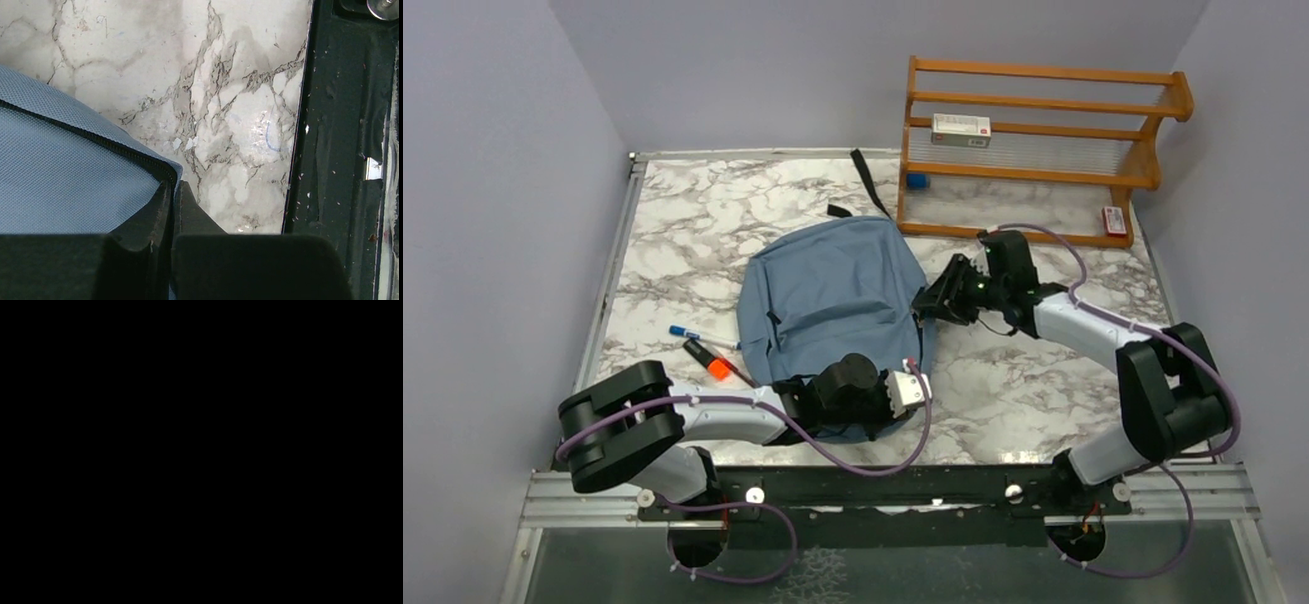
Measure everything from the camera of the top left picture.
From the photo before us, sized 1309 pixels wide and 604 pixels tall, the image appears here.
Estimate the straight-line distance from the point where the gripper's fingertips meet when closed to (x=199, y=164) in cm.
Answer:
4.8

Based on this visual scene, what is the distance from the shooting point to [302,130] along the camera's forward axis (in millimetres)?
202

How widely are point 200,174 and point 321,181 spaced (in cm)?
8.7

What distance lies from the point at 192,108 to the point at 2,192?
0.140 metres

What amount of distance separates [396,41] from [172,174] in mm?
202

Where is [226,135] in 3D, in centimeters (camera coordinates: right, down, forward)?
(1.9, -1.1, 19.9)

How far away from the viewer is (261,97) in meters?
0.205

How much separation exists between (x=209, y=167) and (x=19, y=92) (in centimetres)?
12.6

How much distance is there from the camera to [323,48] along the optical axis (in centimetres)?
21.4

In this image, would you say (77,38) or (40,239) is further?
(77,38)

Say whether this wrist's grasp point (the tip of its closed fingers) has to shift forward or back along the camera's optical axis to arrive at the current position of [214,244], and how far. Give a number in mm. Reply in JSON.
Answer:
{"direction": "back", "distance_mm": 115}

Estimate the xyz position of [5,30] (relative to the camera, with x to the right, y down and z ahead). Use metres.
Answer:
(-0.154, -0.094, 0.207)

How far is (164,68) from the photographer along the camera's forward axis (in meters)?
0.206

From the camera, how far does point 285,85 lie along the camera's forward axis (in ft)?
0.680

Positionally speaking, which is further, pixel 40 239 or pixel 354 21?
pixel 354 21

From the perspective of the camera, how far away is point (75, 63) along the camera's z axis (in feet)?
0.670

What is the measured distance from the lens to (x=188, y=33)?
0.212 m

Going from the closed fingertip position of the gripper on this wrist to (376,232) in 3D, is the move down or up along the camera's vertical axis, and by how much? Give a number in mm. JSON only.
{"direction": "down", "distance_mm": 36}

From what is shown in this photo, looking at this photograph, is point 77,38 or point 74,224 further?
point 77,38

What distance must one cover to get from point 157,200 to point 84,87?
0.133 meters

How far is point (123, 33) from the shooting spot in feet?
0.690

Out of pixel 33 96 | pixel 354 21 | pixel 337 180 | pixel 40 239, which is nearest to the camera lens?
pixel 40 239

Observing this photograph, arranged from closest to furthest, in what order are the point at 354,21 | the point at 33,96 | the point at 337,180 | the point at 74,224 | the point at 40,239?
the point at 40,239
the point at 33,96
the point at 74,224
the point at 337,180
the point at 354,21

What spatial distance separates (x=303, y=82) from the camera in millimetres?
209

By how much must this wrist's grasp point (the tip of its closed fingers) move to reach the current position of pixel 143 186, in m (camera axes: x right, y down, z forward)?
(-0.023, 0.003, 0.022)

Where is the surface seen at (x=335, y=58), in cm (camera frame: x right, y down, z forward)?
(10.6, -7.1, 21.3)

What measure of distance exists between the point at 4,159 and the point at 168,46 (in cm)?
13.9
